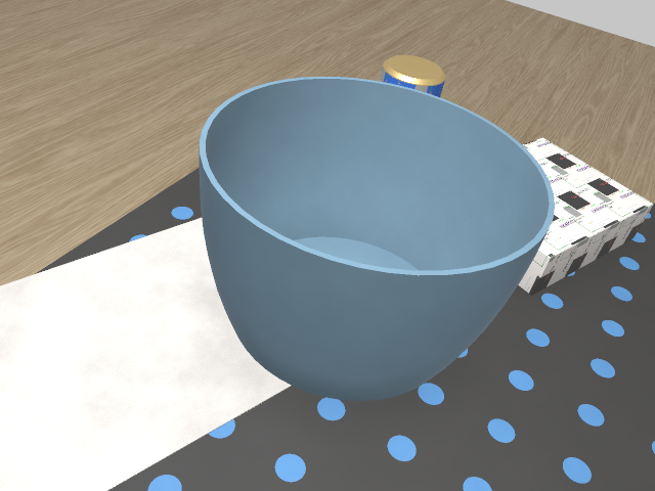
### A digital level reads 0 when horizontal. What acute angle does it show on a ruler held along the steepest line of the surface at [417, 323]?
86°

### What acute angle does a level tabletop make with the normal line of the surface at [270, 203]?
16°

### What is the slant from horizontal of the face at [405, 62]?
0°

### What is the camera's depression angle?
39°

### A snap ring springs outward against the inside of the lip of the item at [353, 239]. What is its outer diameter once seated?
239mm

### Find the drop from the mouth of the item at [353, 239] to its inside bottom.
149mm

